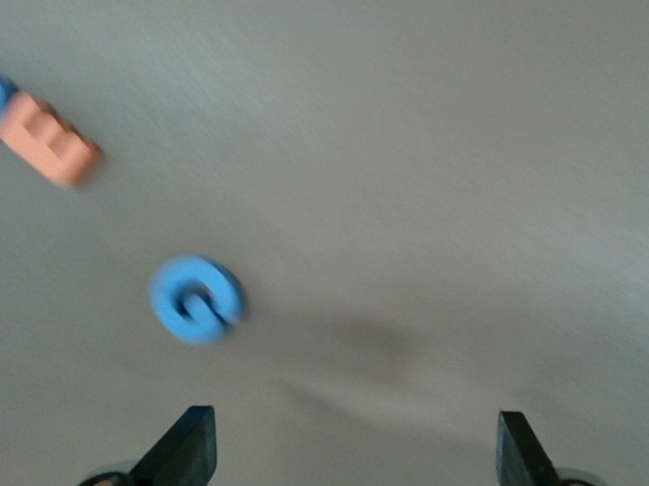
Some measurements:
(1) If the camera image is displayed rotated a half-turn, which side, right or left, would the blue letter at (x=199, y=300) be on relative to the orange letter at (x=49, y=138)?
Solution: left
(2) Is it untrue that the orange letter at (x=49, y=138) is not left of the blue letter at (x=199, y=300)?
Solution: yes
